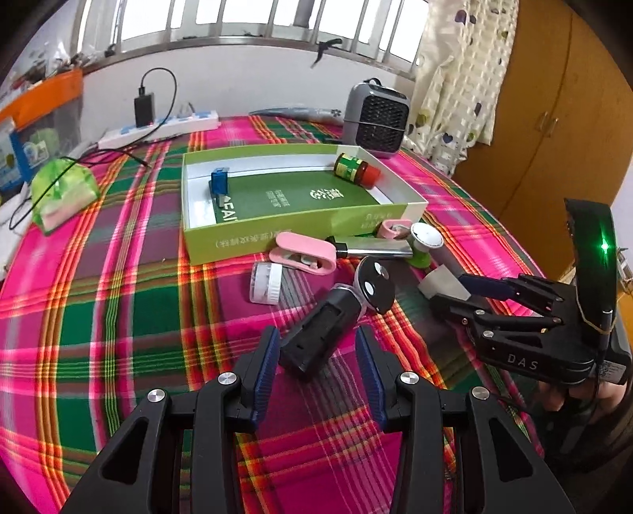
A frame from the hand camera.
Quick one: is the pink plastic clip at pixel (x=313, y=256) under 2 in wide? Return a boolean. true
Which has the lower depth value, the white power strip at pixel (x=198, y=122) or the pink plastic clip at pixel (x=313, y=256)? pink plastic clip
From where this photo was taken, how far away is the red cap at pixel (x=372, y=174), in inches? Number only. 11.1
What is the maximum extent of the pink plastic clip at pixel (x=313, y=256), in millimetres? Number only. 43
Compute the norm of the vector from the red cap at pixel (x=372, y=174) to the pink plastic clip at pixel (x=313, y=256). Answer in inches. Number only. 6.7
